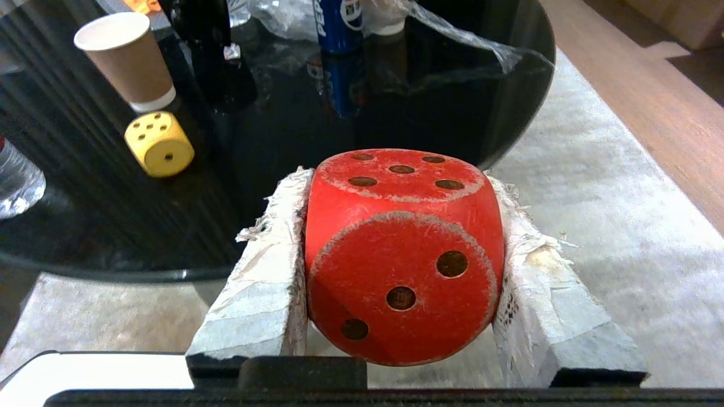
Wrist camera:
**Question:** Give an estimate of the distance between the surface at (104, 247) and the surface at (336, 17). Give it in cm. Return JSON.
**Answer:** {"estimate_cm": 38.2}

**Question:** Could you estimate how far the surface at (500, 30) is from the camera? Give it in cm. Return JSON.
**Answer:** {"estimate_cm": 53.4}

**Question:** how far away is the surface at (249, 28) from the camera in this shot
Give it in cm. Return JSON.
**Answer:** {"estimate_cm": 57.4}

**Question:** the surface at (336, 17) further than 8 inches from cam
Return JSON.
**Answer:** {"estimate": true}

